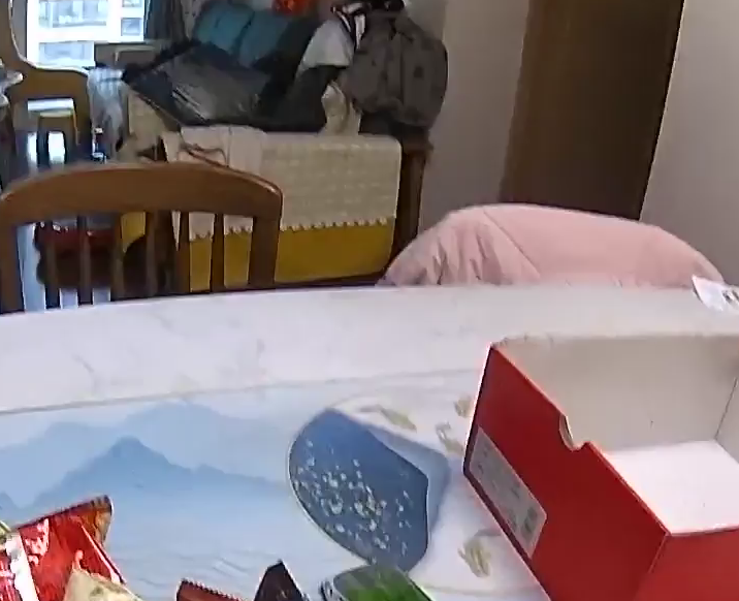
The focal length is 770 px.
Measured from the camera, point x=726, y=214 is 1.38 metres away.
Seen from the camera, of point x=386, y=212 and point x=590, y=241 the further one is point x=386, y=212.
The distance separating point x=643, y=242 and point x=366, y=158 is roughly 1.27 metres.
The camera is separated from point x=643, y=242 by 1.12 metres.
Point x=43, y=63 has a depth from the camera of 4.53 metres.
